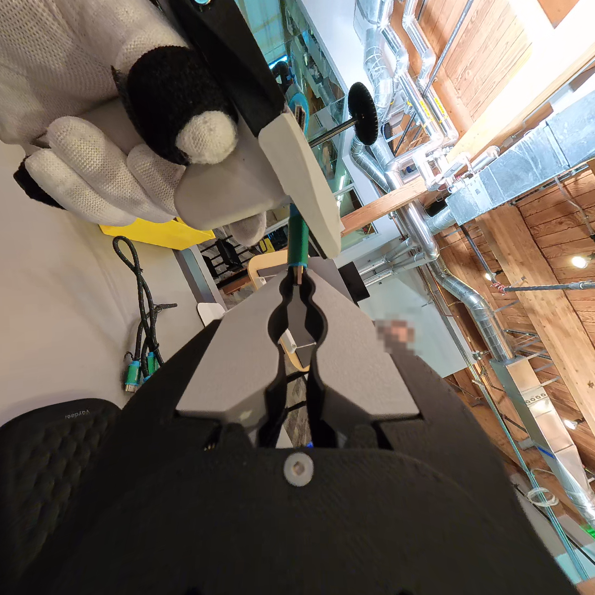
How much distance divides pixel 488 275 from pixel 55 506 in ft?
11.92

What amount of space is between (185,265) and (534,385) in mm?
4017

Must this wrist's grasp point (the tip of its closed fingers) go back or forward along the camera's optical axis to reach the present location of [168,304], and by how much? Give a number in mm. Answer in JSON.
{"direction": "forward", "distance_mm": 329}

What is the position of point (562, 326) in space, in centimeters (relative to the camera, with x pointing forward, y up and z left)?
(274.1, -31.5, -291.2)

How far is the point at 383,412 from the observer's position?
0.06 m

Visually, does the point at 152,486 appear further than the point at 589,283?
No

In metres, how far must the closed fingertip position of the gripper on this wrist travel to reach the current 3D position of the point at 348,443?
0.11

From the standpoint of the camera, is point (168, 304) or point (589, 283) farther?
point (589, 283)

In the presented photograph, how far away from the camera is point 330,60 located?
3020 millimetres

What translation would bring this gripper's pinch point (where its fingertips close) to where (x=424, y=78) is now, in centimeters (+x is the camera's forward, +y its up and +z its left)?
(251.3, 232.3, -135.1)

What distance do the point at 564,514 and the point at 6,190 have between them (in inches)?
306.58

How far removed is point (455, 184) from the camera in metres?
2.41

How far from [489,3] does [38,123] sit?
3.68m

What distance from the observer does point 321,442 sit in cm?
52.1

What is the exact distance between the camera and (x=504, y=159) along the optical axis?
1.75m

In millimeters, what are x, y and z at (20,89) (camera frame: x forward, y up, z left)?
(97, 81, 108)

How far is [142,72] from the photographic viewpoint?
7.9 centimetres

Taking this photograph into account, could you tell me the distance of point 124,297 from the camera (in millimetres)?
416

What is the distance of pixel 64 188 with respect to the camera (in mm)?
111

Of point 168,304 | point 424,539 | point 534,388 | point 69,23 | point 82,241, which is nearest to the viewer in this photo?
point 424,539

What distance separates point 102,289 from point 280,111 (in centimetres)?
41.9

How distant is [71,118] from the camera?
101mm

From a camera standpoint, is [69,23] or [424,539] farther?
[69,23]

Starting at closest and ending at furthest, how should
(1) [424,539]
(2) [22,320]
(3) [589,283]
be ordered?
1. (1) [424,539]
2. (2) [22,320]
3. (3) [589,283]

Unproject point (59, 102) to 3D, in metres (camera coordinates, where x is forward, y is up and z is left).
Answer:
(0.104, 0.081, 0.099)

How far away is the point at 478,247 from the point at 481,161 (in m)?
1.90

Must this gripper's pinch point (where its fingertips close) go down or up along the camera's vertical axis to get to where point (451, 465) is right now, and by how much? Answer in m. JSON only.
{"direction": "down", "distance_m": 0.051}
